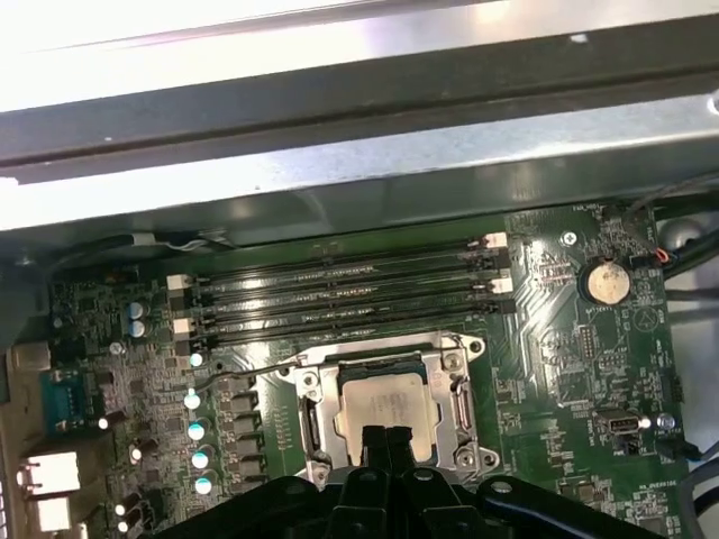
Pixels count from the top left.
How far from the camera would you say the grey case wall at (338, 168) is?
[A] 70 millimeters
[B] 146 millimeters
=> [A]
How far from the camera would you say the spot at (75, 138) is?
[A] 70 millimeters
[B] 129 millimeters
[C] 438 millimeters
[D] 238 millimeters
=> [A]
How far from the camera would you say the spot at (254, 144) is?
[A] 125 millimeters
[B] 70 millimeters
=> [B]
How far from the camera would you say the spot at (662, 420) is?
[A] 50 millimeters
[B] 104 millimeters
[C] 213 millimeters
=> [C]
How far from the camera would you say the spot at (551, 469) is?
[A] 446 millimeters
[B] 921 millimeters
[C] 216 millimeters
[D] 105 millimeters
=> [C]
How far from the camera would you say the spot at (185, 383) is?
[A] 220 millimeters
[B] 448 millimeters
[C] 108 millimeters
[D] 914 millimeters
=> [A]
